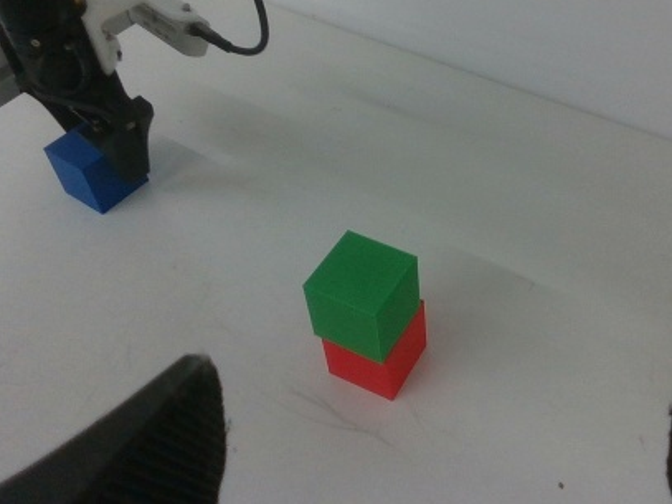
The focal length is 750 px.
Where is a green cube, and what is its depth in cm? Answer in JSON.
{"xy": [364, 286], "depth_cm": 44.1}
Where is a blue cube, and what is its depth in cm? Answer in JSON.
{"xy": [91, 182], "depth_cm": 59.7}
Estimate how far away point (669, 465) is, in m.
0.118
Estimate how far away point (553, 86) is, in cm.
70.2
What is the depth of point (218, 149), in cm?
67.9
